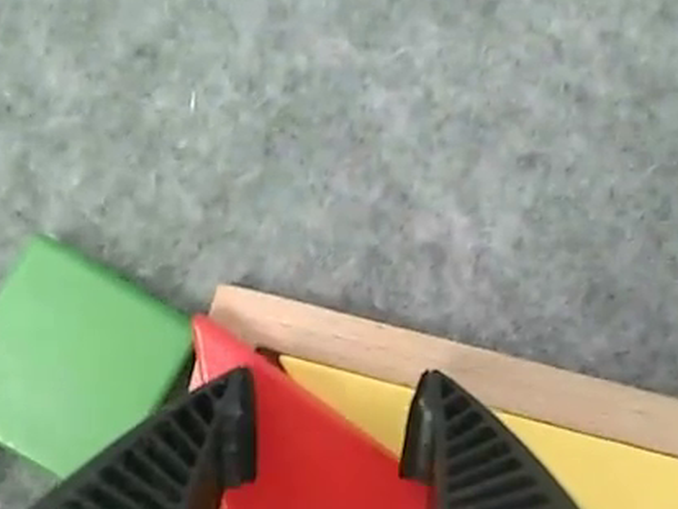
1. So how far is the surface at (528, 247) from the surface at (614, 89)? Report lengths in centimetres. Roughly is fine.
4 centimetres
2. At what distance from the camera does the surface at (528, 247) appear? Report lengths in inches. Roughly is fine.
6 inches
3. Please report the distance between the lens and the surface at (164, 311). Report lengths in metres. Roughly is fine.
0.14 metres
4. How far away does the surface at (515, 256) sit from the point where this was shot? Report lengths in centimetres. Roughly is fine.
15 centimetres
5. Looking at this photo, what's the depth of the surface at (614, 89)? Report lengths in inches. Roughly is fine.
6 inches
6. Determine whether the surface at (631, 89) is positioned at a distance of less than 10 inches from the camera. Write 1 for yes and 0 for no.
1
